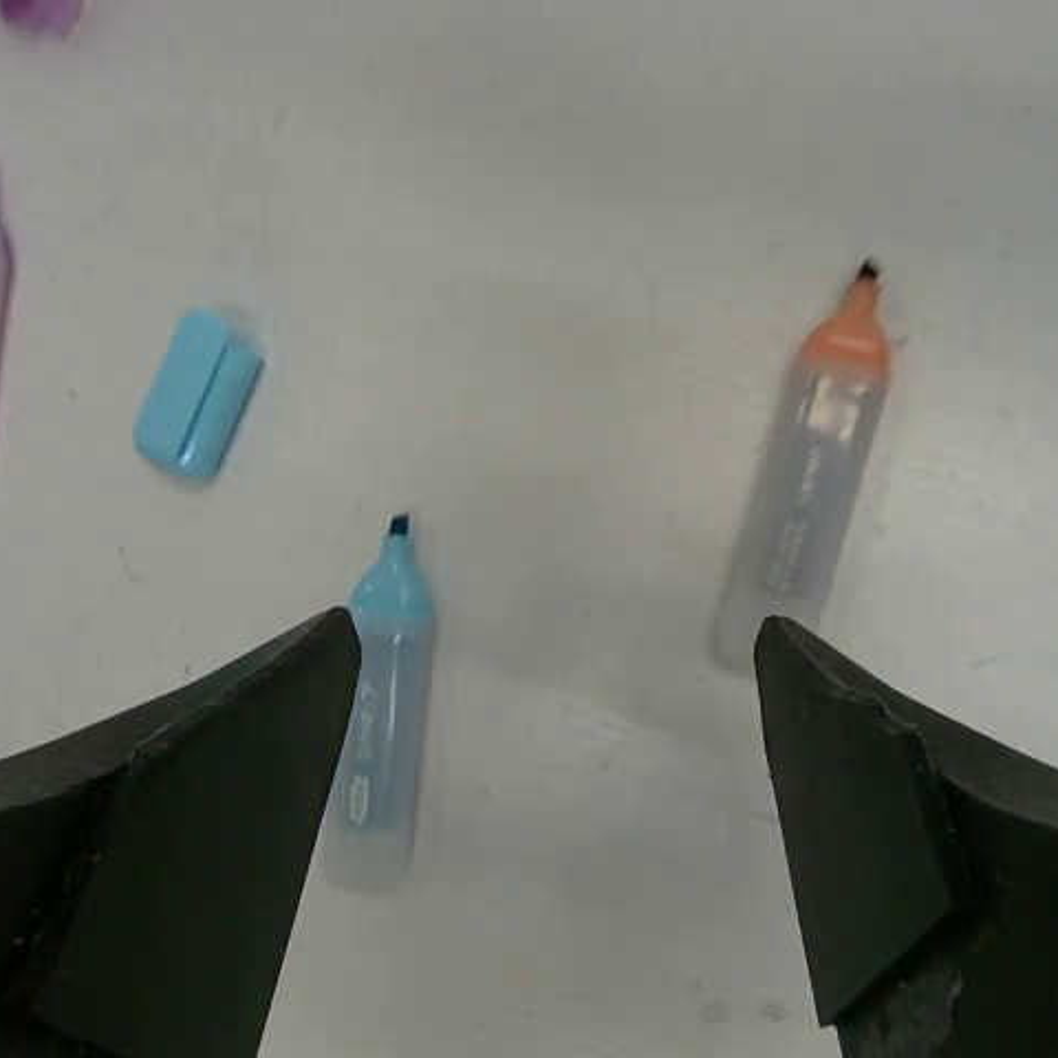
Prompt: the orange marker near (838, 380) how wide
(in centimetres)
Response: Around 2.4 cm, I'd say.

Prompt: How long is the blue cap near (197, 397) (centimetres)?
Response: Around 4.2 cm long.

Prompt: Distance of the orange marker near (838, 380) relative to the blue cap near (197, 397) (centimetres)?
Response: My estimate is 16.8 cm.

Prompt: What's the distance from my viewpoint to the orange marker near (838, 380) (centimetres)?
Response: 21.0 cm or so.

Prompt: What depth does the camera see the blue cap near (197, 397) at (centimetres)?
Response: The camera is 23.1 cm from the blue cap near (197, 397).

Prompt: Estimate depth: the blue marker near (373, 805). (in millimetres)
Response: 235 mm from the camera.

